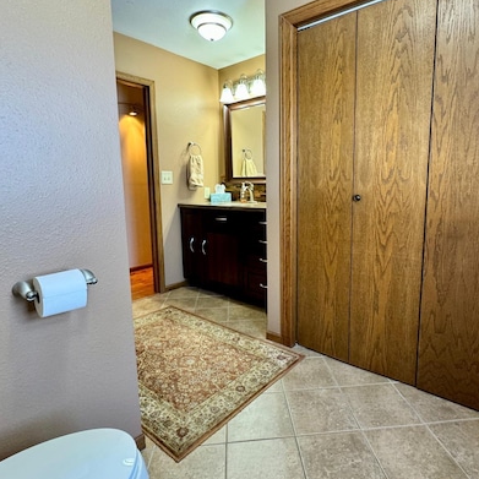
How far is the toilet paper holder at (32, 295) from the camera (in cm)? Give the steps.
Edge pixels: (13, 294), (96, 277)
True span: about 24.5 cm
Span in the image = sqrt((96 - 13)^2 + (294 - 277)^2) = 85 px
Focal length: about 310 px
Depth = focal length * true span / span in the image = 310 * 24.5 / 85 = 89.4 cm
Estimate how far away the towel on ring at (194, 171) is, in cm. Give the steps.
Edge pixels: (194, 154), (195, 188)
True span: about 36.1 cm
Span in the image = sqrt((195 - 194)^2 + (188 - 154)^2) = 34 px
Depth = focal length * true span / span in the image = 310 * 36.1 / 34 = 329.1 cm
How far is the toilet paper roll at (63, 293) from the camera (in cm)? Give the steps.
Edge pixels: (35, 302), (88, 291)
True span: about 15.8 cm
Span in the image = sqrt((88 - 35)^2 + (302 - 291)^2) = 54 px
Depth = focal length * true span / span in the image = 310 * 15.8 / 54 = 90.7 cm
